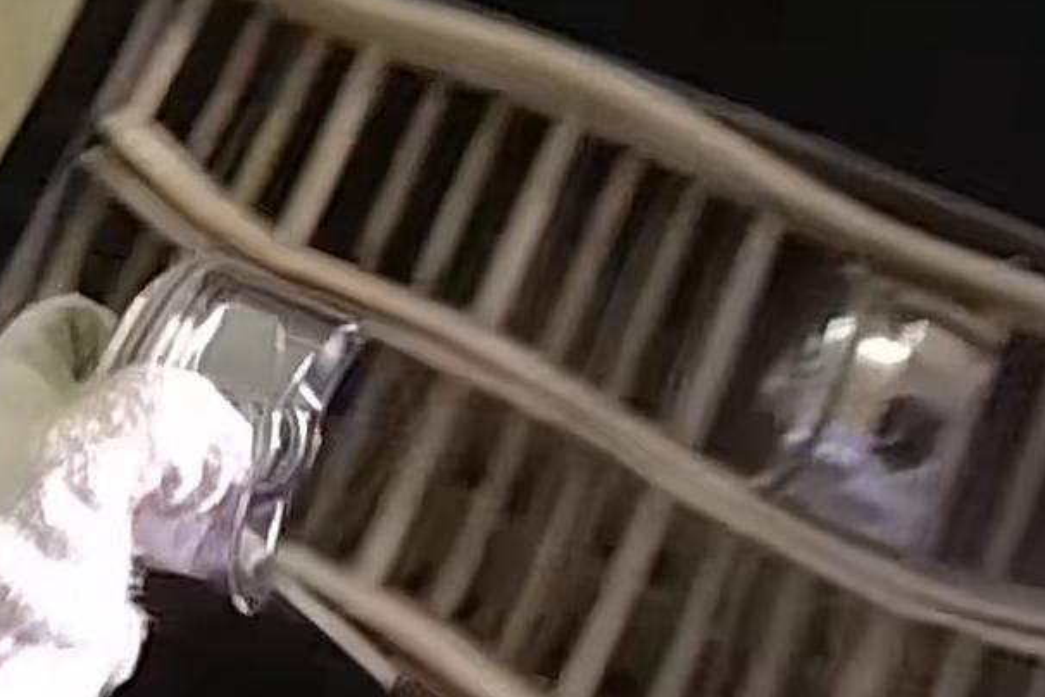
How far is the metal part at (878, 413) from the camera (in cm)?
45.1
